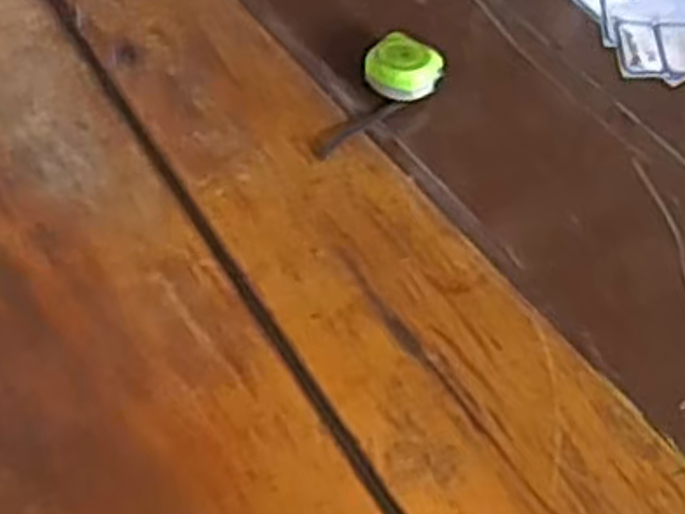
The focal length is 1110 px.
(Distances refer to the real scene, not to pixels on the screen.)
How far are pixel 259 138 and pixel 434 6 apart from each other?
223mm

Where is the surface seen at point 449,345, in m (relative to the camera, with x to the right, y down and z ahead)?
(0.079, 0.063, 0.810)

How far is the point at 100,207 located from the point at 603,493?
43.0 centimetres

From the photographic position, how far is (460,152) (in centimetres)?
90.7

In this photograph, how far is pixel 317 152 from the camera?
0.909 m

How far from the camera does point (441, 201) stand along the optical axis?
87.8 cm

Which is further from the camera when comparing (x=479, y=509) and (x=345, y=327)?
(x=345, y=327)

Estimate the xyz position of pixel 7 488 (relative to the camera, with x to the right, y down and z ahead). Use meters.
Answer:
(-0.214, 0.147, 0.747)

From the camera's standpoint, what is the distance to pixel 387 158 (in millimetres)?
903

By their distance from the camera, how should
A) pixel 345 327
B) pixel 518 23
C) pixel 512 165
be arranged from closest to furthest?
pixel 345 327, pixel 512 165, pixel 518 23

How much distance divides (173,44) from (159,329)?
29.1 cm

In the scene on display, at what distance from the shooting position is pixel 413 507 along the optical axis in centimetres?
73.9

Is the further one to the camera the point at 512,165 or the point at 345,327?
the point at 512,165

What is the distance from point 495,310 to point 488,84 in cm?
22.9

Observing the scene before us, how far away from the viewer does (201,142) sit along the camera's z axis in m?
0.915

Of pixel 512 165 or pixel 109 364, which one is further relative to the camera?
pixel 512 165

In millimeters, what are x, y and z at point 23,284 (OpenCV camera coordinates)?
(-230, 18, 828)

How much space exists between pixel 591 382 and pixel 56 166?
44.6cm

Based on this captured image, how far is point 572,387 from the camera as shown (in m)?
0.788

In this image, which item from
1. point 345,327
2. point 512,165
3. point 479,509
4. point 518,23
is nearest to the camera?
point 479,509

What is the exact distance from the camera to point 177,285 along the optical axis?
32.76 inches

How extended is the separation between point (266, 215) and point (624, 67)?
0.362 metres

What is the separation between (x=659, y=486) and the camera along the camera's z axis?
745 millimetres
